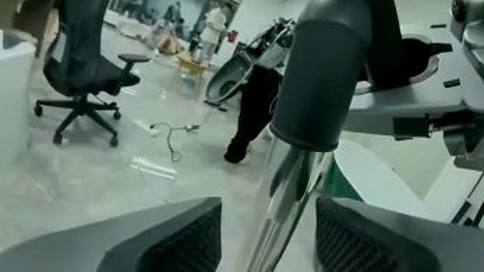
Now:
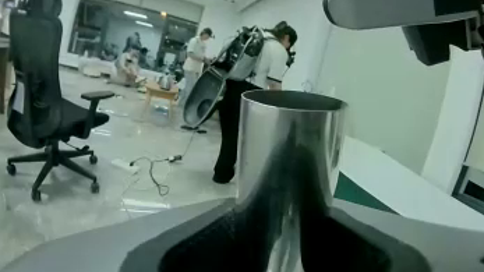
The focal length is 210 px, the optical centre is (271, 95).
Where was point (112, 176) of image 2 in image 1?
[131, 134]
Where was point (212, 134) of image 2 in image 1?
[231, 114]
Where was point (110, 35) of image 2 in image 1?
[152, 0]
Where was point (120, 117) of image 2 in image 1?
[149, 81]
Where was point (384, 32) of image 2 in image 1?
hidden
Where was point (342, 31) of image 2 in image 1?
hidden
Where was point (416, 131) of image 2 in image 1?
[429, 157]
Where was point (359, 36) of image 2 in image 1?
hidden
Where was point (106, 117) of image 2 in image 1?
[137, 79]
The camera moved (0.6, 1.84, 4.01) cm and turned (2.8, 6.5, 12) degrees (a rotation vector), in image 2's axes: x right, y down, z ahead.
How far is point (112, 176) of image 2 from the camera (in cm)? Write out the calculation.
In image 1: (131, 134)
Lens distortion: too large to triangulate
Depth by eye ≈ 123.6 cm
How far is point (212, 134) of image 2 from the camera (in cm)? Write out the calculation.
In image 1: (231, 114)
Lens distortion: small
With the camera's turn undone = (231, 114) rotated by (-2.8, -6.5, -12) degrees = (212, 136)
Shift in y = 136 − 134 = 2 px, too small to triangulate
Depth by eye ≈ 280.4 cm
